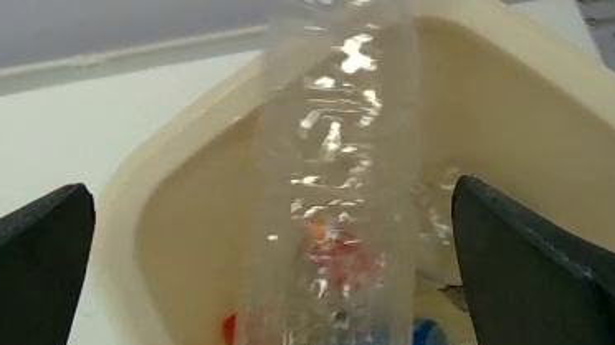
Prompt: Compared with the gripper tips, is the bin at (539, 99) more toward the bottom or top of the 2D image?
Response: top

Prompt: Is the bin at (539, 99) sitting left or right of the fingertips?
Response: right

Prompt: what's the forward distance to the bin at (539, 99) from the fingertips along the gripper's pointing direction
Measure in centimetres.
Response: around 9.6cm

